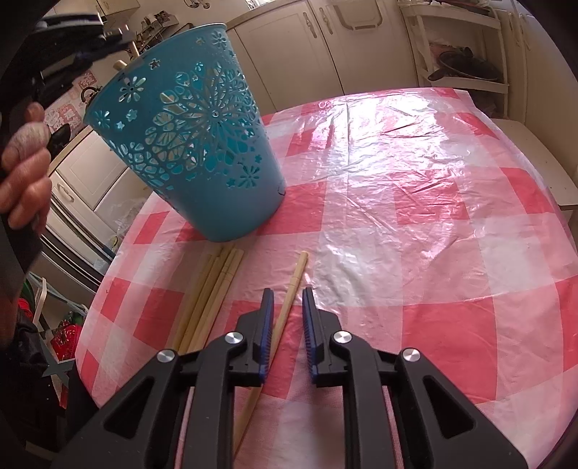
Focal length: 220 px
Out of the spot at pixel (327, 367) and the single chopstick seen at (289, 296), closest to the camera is the spot at pixel (327, 367).
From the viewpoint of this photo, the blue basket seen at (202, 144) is 123 mm away.
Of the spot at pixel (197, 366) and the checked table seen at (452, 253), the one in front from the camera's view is the spot at pixel (197, 366).
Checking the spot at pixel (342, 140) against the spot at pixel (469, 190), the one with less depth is the spot at pixel (469, 190).
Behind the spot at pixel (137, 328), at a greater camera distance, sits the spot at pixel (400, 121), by 39 mm.
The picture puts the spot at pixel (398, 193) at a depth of 154 mm.
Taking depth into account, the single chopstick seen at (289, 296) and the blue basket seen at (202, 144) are 112 mm apart.
